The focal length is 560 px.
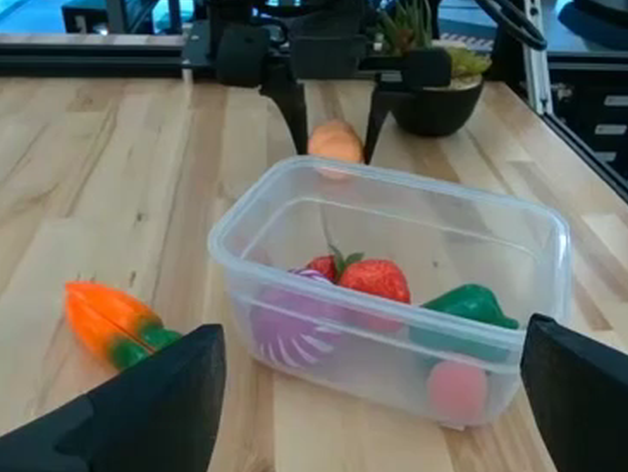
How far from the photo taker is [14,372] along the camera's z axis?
309mm

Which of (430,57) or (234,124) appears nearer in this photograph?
(430,57)

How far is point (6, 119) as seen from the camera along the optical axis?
588mm

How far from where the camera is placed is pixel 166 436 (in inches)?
2.99

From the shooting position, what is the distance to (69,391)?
0.986 feet

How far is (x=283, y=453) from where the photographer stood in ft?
0.898

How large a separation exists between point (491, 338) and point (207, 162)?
361 mm

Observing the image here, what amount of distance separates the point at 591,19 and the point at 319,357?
313.7cm

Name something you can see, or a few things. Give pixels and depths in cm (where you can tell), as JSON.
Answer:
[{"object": "clear tupperware", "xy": [518, 243]}, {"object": "spiky potted plant", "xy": [432, 97]}, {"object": "orange carrot", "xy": [116, 316], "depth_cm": 30.2}, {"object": "strawberry", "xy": [375, 278], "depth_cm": 32.3}]

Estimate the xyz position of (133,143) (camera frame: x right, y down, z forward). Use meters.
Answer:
(-0.177, -0.090, 0.551)

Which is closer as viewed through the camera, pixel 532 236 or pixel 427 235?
pixel 532 236

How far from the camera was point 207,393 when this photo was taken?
0.093 metres

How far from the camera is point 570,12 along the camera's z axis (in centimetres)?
293.9

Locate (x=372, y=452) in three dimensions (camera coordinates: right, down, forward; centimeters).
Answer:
(2.9, 10.8, 27.6)

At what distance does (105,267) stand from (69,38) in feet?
1.721

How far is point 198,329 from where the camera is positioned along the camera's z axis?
0.103 metres

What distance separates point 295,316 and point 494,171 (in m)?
0.337

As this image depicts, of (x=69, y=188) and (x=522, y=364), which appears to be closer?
(x=522, y=364)
